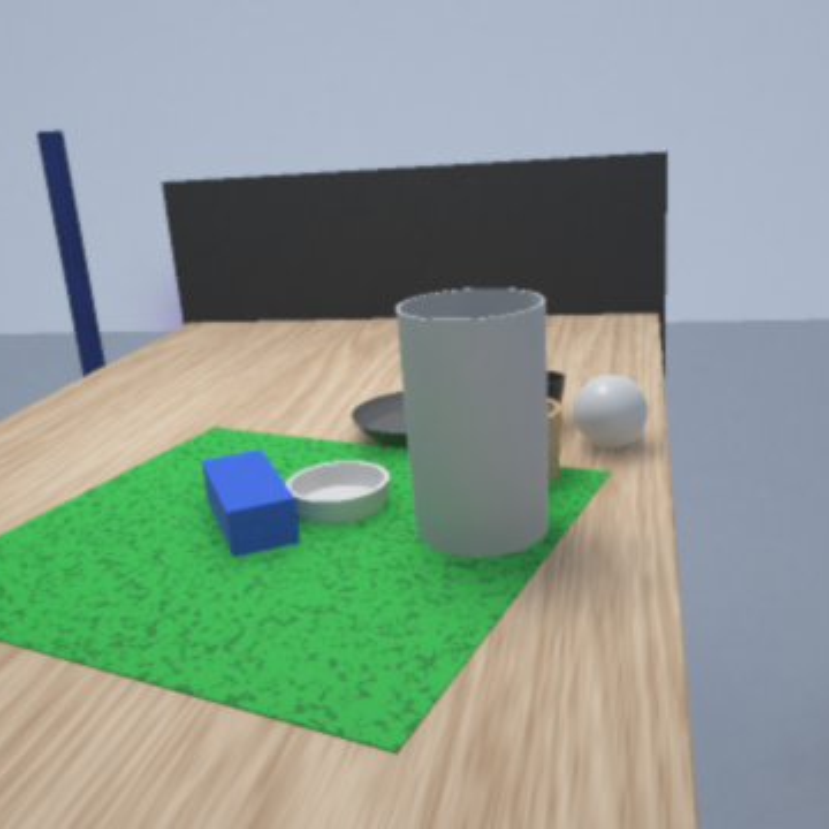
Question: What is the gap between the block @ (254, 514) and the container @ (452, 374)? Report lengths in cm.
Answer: 8.7 cm

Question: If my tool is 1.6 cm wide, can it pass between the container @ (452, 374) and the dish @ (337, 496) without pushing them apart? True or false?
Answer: true

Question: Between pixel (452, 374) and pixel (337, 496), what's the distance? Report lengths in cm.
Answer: 20.5 cm

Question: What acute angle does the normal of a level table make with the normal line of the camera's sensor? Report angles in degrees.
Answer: 72°

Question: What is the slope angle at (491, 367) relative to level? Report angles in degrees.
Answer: 90°

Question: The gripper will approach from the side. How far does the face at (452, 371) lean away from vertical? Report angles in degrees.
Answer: 0°

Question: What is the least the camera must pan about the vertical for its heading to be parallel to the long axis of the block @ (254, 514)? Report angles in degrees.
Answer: 20°

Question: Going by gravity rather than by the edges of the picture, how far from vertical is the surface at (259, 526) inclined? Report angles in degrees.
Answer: 0°

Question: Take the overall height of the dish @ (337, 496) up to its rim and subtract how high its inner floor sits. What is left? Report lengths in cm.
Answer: 1.9 cm

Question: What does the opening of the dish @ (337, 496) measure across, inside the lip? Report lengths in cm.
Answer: 7.7 cm

